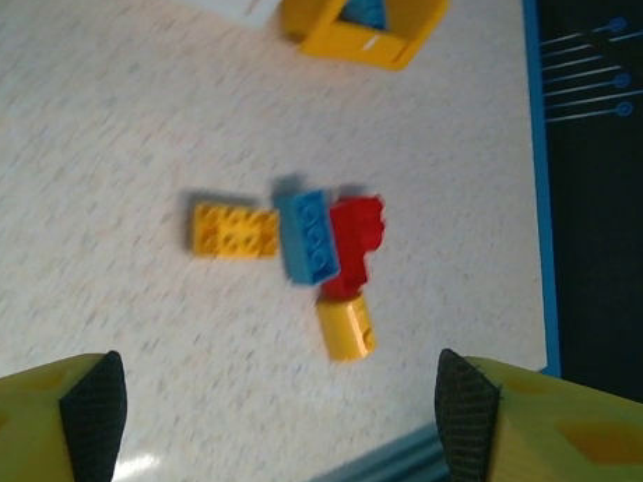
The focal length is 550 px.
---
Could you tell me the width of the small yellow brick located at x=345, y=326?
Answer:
The true width of the small yellow brick located at x=345, y=326 is 35 millimetres.
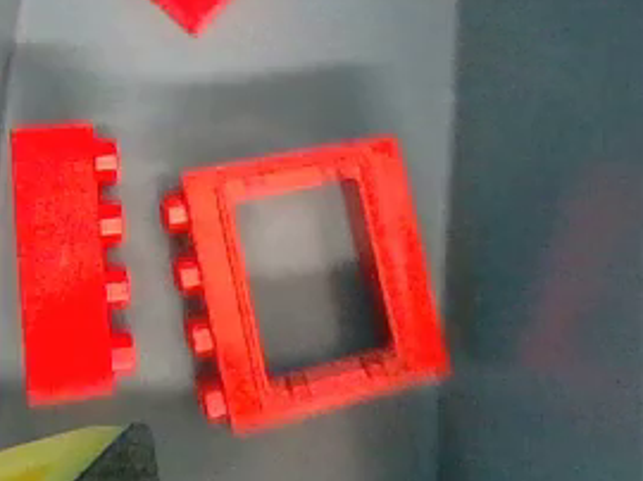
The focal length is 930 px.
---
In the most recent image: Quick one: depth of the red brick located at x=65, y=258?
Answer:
The range from the camera to the red brick located at x=65, y=258 is 219 millimetres.
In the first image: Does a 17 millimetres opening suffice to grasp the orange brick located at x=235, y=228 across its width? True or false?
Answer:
false
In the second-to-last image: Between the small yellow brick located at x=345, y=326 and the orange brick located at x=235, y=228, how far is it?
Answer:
Measured in 3D, the distance from the orange brick located at x=235, y=228 to the small yellow brick located at x=345, y=326 is 120 millimetres.
